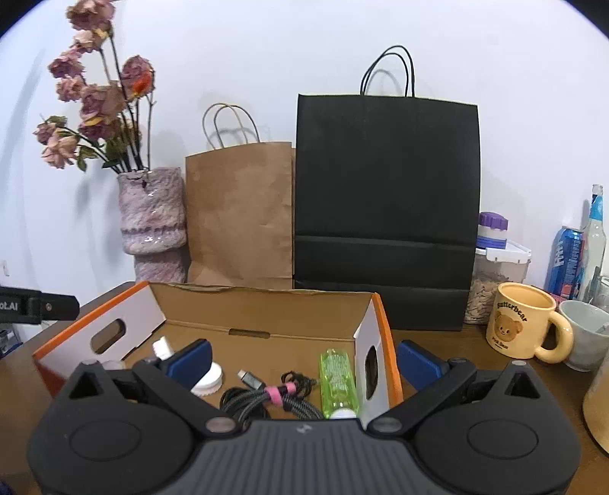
1. Which is more close to camera, the jar seen at 495,274 or the yellow bear mug seen at 523,326?
the yellow bear mug
2. Distance from point 148,107 to the yellow bear mug seen at 523,326, in centimetres? Roughly is fine.
77cm
3. As seen in the photo, which lies farther from the camera: point 192,321 or the green bottle seen at 338,381?
point 192,321
4. Report the depth value at point 124,127. Answer in centimetres. Roughly is fine.
36cm
5. Report the depth value at point 148,107. Answer in centimetres. Roughly is fine.
46cm
